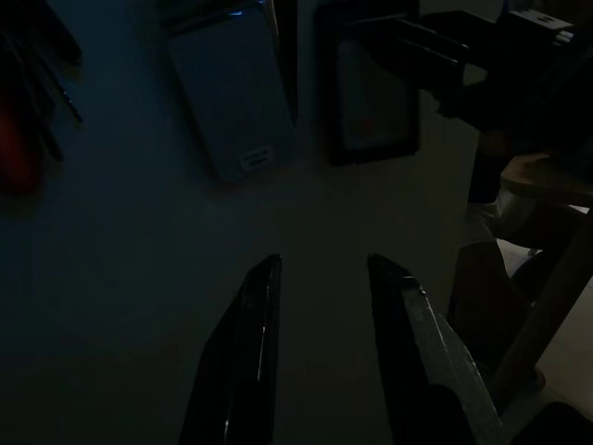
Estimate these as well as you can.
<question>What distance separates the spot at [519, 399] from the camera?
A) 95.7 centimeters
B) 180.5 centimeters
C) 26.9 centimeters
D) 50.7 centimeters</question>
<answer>A) 95.7 centimeters</answer>
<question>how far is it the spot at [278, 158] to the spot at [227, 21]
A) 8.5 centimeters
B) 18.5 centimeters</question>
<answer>A) 8.5 centimeters</answer>
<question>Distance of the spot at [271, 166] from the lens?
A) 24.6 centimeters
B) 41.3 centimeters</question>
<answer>A) 24.6 centimeters</answer>
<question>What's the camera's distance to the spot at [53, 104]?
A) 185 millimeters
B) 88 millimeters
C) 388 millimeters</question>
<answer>A) 185 millimeters</answer>
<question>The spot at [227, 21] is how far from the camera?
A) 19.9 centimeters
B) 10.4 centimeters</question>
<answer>A) 19.9 centimeters</answer>
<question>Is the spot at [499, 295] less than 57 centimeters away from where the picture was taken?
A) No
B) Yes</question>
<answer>A) No</answer>
